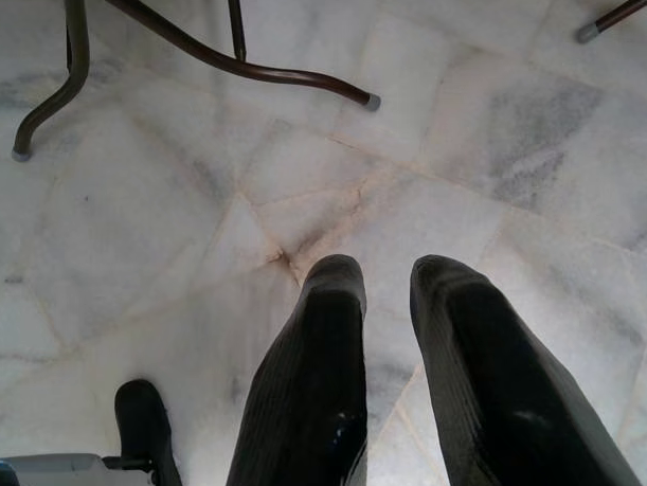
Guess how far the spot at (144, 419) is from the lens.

About 62.1 centimeters

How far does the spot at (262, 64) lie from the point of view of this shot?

About 77.9 centimeters

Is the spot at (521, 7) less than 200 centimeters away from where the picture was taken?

Yep

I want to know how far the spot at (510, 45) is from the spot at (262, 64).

About 44.8 centimeters

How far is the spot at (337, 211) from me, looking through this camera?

About 70.6 centimeters

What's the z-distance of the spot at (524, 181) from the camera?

About 69.8 centimeters

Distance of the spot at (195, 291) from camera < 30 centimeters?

Nope

